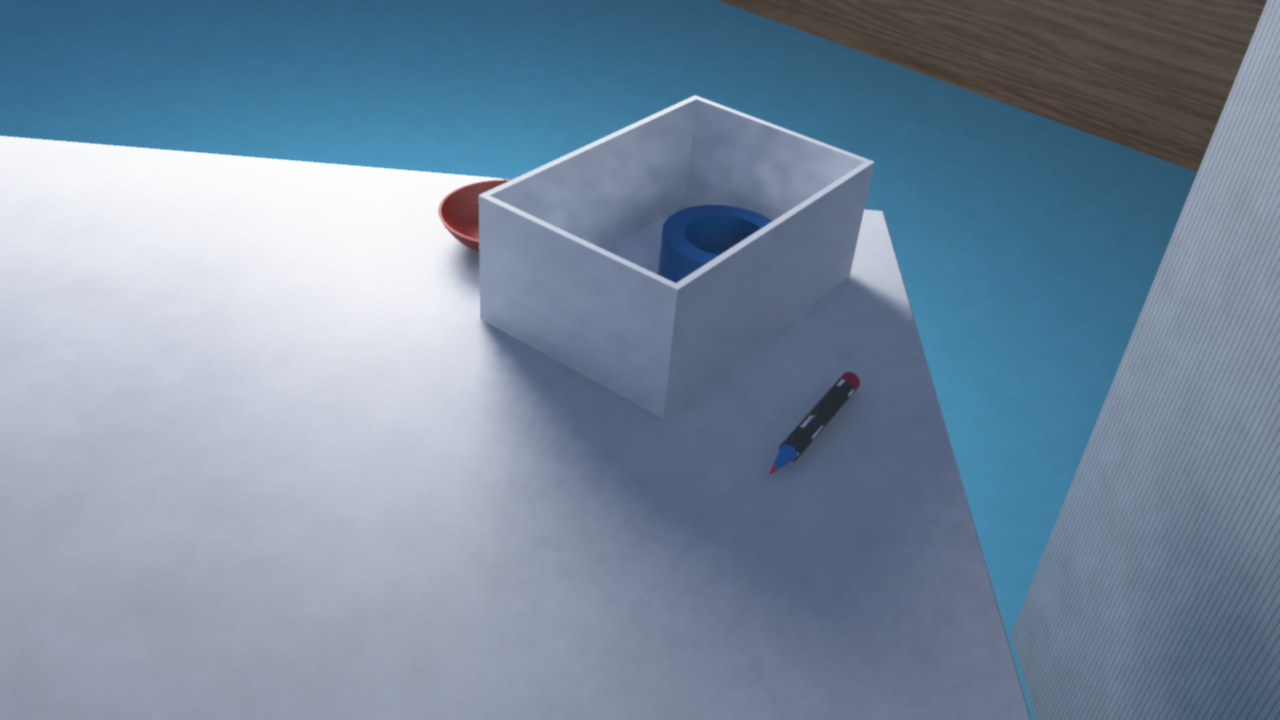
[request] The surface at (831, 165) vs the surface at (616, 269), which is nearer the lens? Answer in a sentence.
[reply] Depth-wise, of the surface at (831, 165) and the surface at (616, 269), the nearer is the surface at (616, 269).
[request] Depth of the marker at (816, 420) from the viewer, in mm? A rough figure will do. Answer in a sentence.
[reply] The camera sees the marker at (816, 420) at a depth of 866 millimetres.
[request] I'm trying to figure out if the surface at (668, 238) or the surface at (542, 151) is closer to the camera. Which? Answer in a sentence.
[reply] Comparing the surface at (668, 238) and the surface at (542, 151), the smaller distance from the camera belongs to the surface at (668, 238).
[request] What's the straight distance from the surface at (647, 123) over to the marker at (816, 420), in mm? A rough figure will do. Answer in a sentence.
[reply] The straight-line distance between the surface at (647, 123) and the marker at (816, 420) is 346 millimetres.
